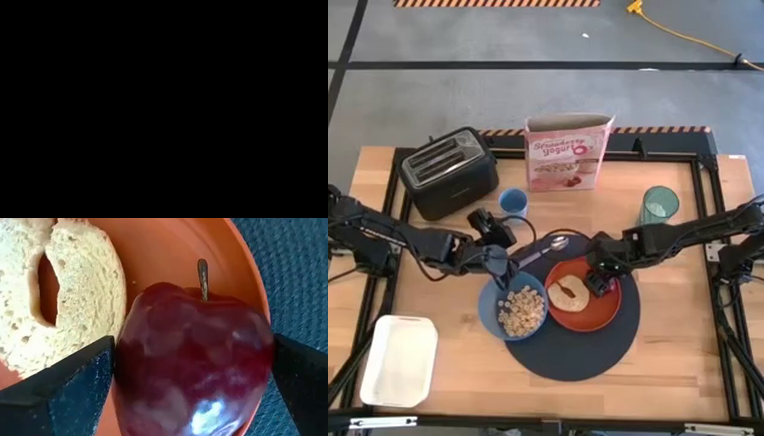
Tell me how far the end effector's fingertips are from the red apple at (193, 350). A rough figure will do. Don't use digits.
Twenty-five millimetres.

